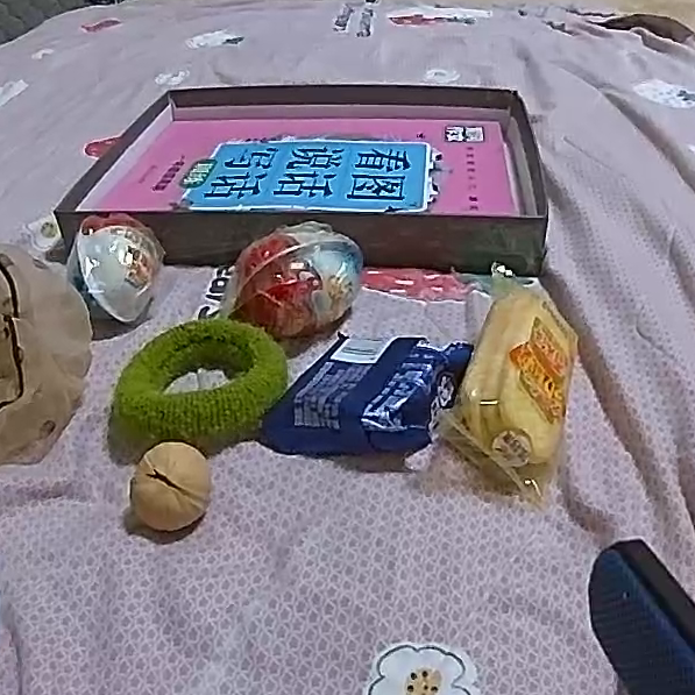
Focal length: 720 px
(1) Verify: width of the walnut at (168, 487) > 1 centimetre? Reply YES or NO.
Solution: YES
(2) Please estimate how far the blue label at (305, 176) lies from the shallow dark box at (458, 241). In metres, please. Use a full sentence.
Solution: A string stretched from the blue label at (305, 176) to the shallow dark box at (458, 241) would measure 0.151 metres.
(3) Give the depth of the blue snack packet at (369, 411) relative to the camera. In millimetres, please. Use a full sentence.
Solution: In this image, the depth of the blue snack packet at (369, 411) is roughly 264 millimetres.
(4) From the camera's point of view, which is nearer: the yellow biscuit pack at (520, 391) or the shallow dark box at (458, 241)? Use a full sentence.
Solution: The yellow biscuit pack at (520, 391) and the shallow dark box at (458, 241) differ in depth, and the closer of them is the yellow biscuit pack.
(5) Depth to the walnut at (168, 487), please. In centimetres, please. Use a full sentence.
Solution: The z-distance from the camera to the walnut at (168, 487) is 24.3 centimetres.
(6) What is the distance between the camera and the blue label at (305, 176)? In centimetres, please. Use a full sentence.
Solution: Relative to the camera, the blue label at (305, 176) sits at a depth of 50.4 centimetres.
